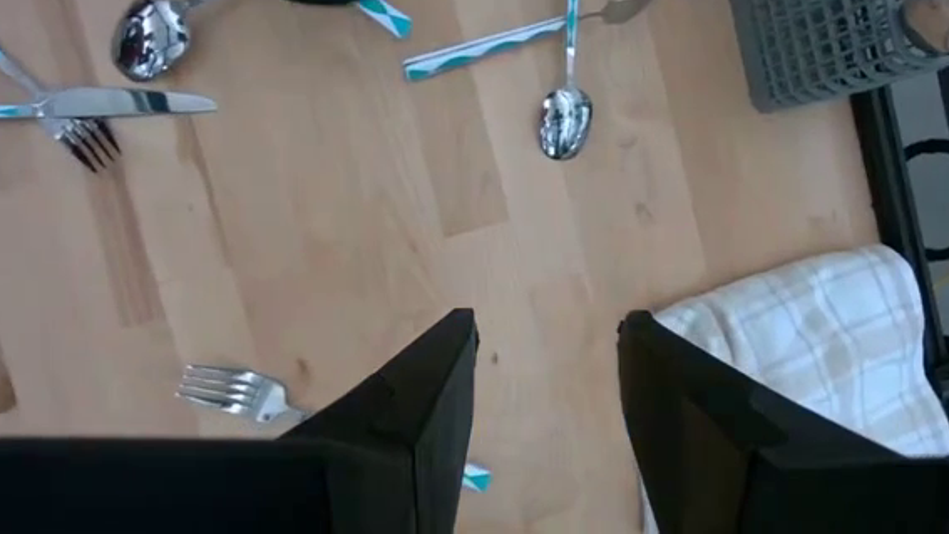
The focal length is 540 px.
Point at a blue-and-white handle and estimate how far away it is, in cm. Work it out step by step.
Location: (457, 56)
Opposite edges: (405, 71), (565, 26)
Size in the image = √((565 - 405)² + (71 - 26)²) = 166 px
Physical size ≈ 11.8 cm
Depth = focal length × physical size / size in the image = 540 × 11.8 / 166 = 38.4 cm
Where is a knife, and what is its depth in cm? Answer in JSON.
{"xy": [76, 101], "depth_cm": 33.4}
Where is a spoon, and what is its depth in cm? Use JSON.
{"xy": [566, 104], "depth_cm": 37.7}
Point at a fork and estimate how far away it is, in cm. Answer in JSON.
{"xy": [82, 133], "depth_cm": 33.4}
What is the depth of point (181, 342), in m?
0.346
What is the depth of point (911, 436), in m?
0.399
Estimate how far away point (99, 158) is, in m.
0.336
